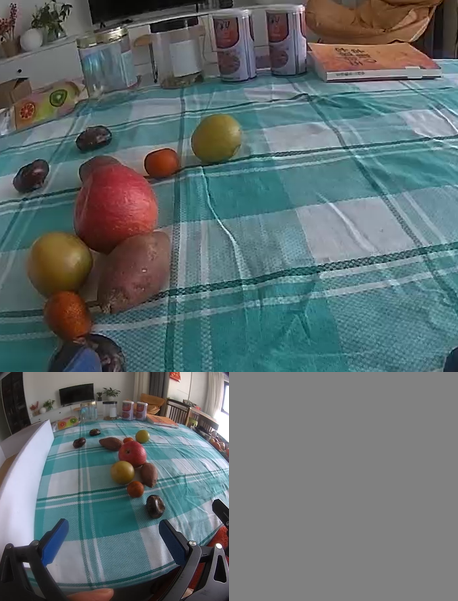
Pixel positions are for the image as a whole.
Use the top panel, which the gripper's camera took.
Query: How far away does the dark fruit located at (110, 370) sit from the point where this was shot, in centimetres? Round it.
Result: 19cm.
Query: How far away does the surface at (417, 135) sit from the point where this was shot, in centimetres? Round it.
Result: 42cm.
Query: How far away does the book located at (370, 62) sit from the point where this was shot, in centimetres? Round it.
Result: 62cm.
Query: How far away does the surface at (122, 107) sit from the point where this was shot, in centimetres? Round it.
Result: 63cm.
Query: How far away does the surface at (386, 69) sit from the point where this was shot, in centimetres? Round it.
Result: 60cm.
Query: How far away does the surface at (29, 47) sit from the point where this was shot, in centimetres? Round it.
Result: 274cm.
